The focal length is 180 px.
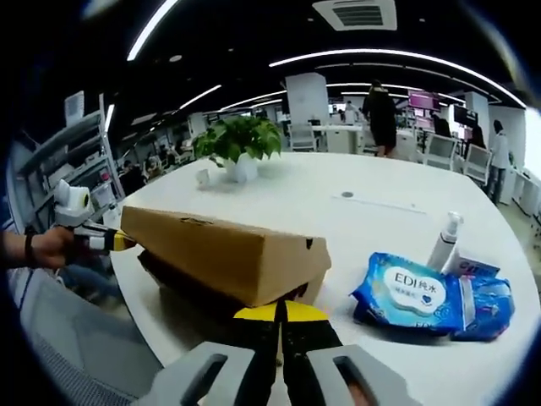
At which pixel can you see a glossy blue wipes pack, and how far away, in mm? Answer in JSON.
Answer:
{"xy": [414, 291], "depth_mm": 177}

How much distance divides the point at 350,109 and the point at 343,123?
558 millimetres

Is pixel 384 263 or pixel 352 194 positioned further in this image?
pixel 352 194

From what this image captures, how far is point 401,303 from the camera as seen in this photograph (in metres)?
0.17

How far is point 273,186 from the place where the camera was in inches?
26.22

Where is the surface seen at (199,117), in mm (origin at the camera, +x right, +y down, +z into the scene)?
(-2761, -3427, 5078)

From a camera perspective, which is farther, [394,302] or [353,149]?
[353,149]

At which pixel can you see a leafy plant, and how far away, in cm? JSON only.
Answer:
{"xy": [239, 139], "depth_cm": 63.6}

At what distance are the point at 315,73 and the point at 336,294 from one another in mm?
6362

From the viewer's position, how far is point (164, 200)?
780mm

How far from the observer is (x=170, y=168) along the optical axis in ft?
16.02

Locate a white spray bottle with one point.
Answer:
[445, 241]

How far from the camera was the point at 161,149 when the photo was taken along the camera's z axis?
15.749 ft

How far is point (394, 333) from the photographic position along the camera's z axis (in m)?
0.17

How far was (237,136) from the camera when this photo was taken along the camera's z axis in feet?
2.06

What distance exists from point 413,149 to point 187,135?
6.36 metres

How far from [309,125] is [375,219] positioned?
3.15m

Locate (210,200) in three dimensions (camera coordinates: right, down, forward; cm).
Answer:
(-26.4, -6.4, 65.2)

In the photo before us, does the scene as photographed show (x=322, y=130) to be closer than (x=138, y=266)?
No

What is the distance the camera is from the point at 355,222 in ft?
1.31
